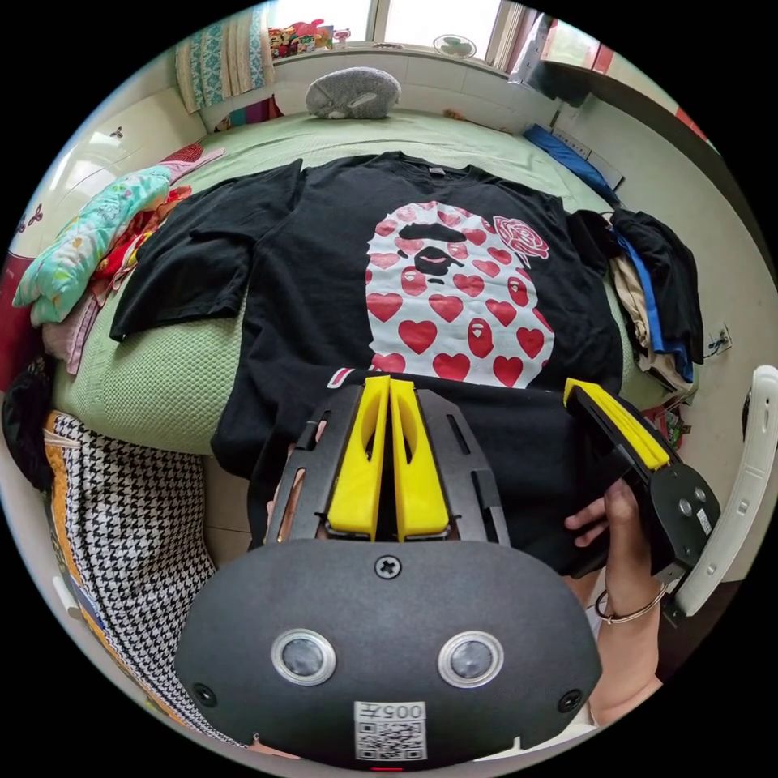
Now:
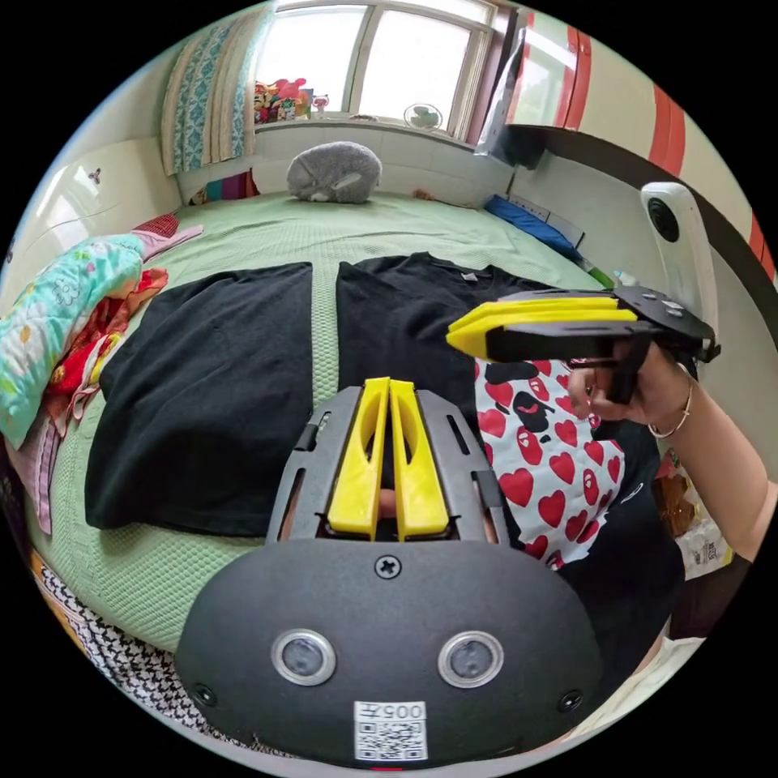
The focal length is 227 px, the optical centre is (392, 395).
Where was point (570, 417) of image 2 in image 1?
[484, 275]
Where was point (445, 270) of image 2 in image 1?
[413, 165]
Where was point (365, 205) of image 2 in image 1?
[382, 120]
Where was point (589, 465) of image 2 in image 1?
[490, 318]
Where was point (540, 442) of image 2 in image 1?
[430, 281]
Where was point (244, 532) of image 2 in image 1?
[197, 313]
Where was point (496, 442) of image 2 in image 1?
[380, 271]
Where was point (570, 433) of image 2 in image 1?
[477, 286]
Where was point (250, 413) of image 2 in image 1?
[218, 247]
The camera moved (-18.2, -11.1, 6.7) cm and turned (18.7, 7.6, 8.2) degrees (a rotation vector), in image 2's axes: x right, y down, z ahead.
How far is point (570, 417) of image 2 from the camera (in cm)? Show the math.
Match in image 1: (484, 275)
Lens distortion: too large to triangulate
Estimated depth: about 26.0 cm
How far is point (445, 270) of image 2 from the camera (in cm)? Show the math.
Match in image 1: (413, 165)
Lens distortion: too large to triangulate
Estimated depth: about 41.6 cm
